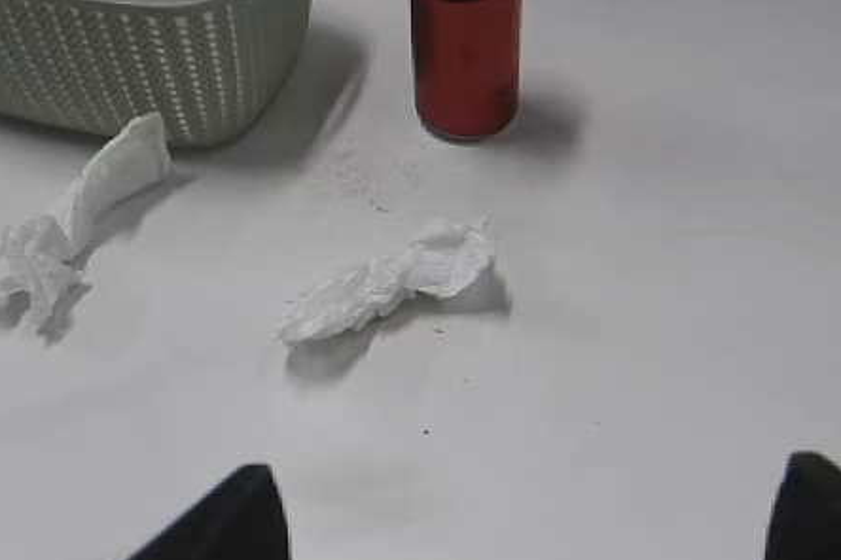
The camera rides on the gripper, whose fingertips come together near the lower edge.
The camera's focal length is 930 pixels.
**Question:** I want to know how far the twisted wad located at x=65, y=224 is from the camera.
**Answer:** Around 17.2 in

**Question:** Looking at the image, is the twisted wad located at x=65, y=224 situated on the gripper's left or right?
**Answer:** Left

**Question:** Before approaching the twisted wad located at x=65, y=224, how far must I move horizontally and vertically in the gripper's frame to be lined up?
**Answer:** Left: 8.4 in, down: 2.2 in

